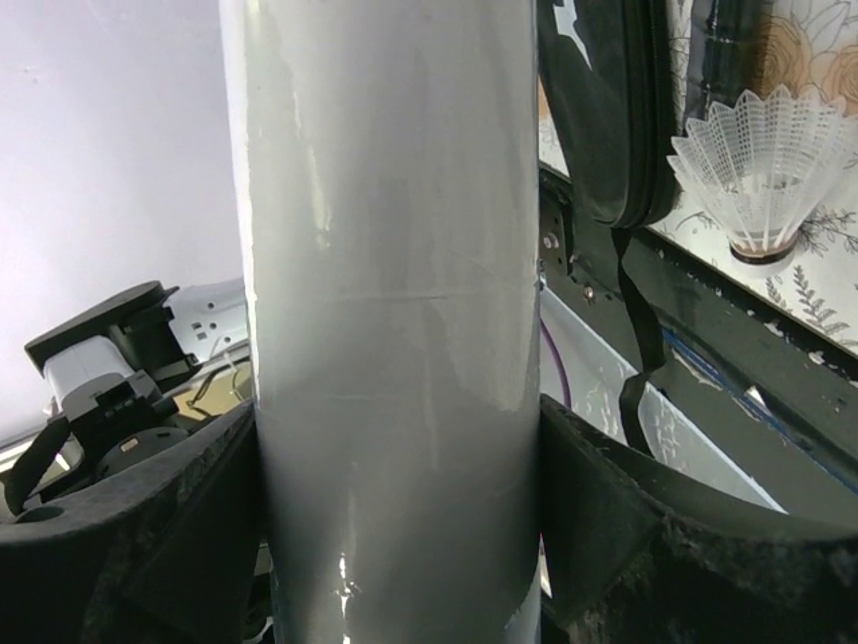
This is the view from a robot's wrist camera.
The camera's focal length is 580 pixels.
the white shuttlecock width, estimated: 58 mm
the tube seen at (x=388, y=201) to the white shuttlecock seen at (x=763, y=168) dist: 234 mm
